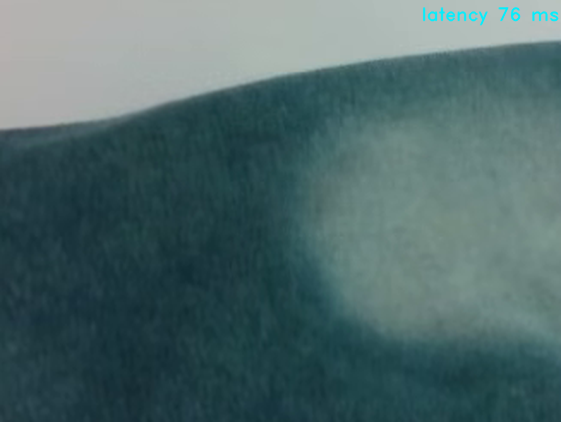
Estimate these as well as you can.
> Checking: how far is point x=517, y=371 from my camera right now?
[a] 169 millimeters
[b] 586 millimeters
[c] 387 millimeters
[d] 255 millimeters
[d] 255 millimeters
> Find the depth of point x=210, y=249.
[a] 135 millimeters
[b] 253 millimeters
[b] 253 millimeters
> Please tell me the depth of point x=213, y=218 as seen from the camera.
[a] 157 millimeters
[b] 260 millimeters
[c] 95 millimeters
[b] 260 millimeters
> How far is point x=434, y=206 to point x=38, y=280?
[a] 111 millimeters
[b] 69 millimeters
[a] 111 millimeters
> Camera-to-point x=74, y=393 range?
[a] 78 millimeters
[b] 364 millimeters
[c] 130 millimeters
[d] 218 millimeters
[d] 218 millimeters
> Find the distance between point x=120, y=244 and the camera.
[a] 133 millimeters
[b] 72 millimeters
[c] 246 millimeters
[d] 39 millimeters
[c] 246 millimeters
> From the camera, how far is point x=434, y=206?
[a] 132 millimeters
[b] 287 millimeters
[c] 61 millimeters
[b] 287 millimeters
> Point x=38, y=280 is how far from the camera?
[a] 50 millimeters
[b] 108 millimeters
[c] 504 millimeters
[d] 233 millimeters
[d] 233 millimeters
